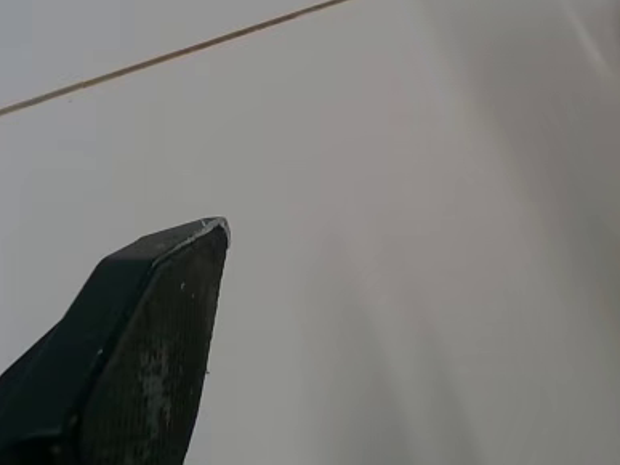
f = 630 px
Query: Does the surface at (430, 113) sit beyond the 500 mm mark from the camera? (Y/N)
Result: N
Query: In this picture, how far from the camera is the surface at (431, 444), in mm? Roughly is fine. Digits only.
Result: 165
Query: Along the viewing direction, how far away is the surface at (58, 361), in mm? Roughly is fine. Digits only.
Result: 67
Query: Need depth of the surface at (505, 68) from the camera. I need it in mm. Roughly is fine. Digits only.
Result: 222
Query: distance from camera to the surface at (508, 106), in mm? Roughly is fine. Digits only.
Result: 213
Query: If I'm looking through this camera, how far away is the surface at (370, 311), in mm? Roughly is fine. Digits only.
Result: 187
